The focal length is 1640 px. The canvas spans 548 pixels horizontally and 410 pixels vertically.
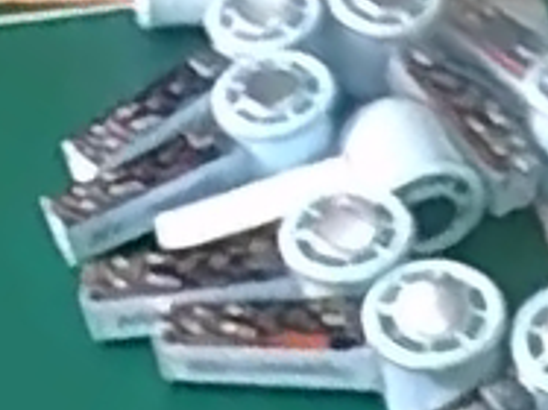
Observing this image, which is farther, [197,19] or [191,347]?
[197,19]

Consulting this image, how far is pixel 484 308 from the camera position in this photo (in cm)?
69.0

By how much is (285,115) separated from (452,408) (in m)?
0.174

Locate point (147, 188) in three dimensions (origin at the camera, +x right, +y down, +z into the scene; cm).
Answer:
(-6.0, -0.8, 78.0)

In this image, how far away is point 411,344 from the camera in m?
0.685

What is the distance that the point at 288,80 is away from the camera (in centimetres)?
79.2

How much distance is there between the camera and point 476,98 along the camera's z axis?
2.624 ft

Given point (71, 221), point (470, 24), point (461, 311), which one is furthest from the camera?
point (470, 24)

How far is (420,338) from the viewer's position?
2.249ft

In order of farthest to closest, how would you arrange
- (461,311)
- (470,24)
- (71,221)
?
(470,24) → (71,221) → (461,311)

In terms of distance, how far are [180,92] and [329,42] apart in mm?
81

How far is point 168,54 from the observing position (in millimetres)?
912

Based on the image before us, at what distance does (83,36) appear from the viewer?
940mm

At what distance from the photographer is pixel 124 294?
741mm

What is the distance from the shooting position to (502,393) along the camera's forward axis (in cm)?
67.7

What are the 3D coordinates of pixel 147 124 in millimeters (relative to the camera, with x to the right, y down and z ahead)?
(-63, -40, 814)

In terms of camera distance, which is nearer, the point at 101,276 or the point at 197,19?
the point at 101,276

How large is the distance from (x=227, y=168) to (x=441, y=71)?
0.116 metres

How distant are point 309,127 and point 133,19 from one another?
0.171 metres

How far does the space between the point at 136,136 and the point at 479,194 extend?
0.171 meters

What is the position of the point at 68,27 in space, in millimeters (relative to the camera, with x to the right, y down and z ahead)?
(-118, -102, 940)

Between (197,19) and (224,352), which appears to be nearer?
(224,352)

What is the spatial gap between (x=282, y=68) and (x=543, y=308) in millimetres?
187
